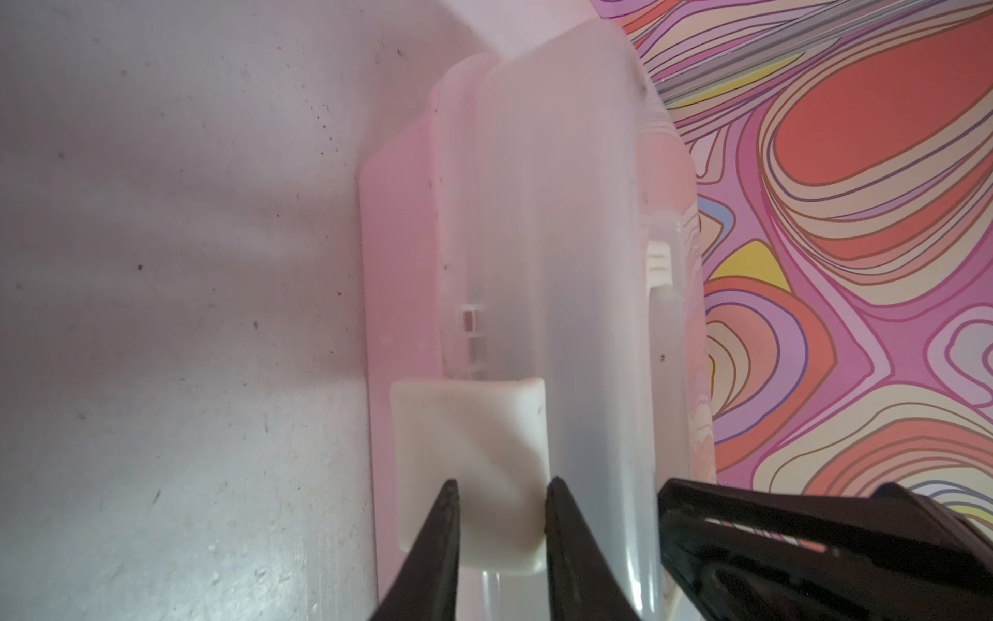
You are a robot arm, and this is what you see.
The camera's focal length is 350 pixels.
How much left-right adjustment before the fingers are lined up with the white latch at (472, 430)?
left 0.006 m

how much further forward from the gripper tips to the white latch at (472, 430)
around 0.008 m

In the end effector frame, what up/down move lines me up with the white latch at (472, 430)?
up 0.018 m

